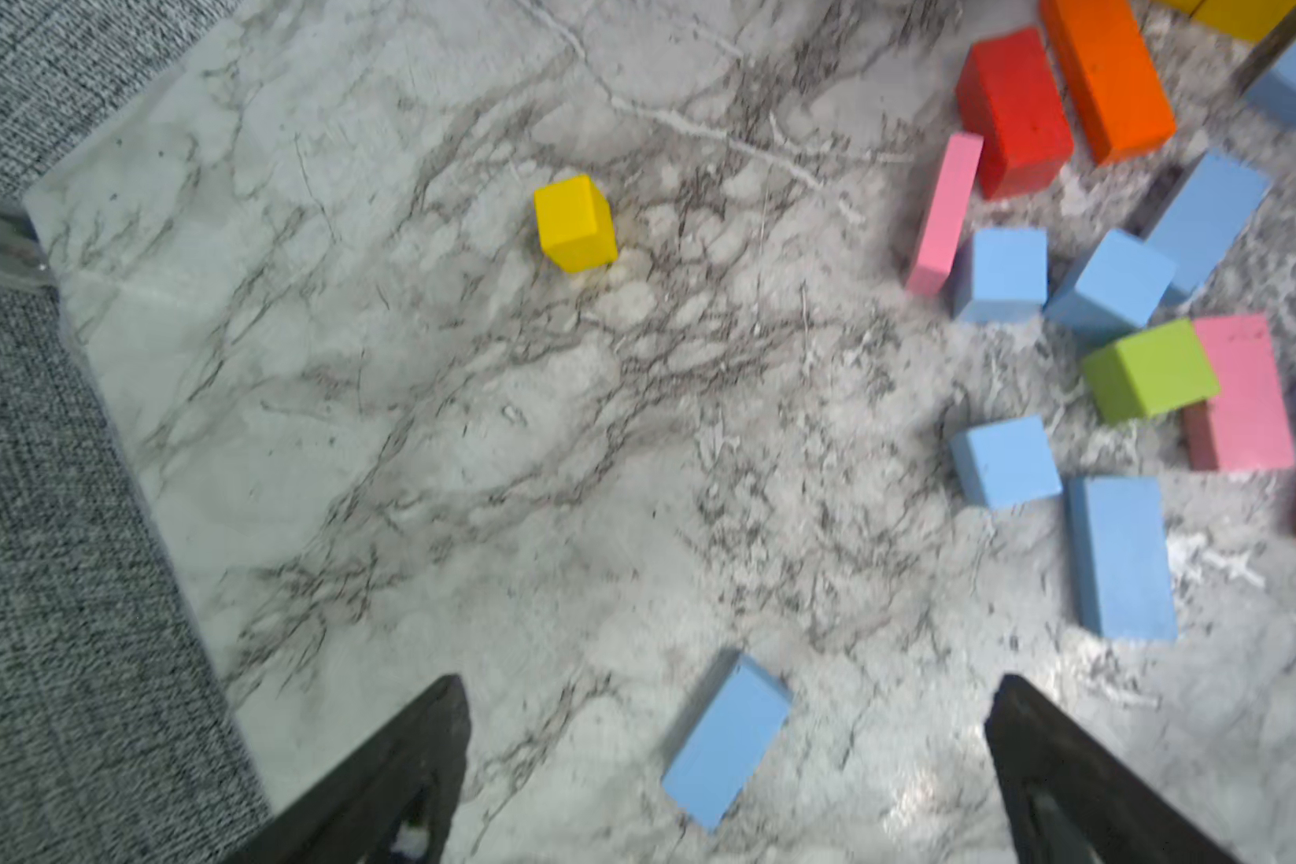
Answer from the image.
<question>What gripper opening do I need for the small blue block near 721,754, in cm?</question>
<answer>2.9 cm.</answer>
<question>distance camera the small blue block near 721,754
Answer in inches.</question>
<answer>8.6 in.</answer>
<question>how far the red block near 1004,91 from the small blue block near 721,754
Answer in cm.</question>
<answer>29.0 cm.</answer>
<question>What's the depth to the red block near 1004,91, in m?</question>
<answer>0.229 m.</answer>
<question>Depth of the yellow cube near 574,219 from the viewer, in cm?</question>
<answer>25.0 cm.</answer>
